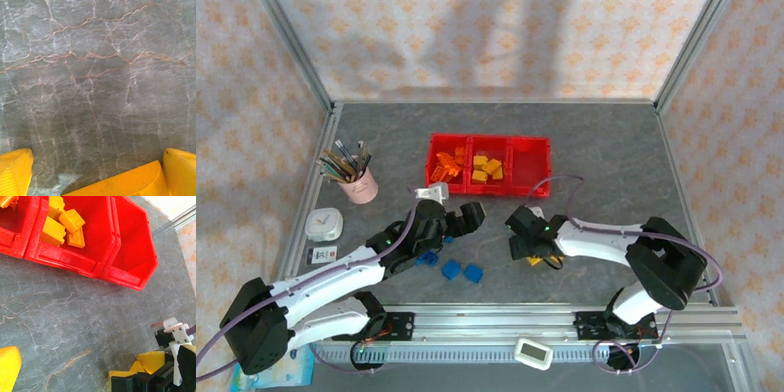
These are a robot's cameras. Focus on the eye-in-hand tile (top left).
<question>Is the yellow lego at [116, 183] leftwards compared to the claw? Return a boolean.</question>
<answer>False</answer>
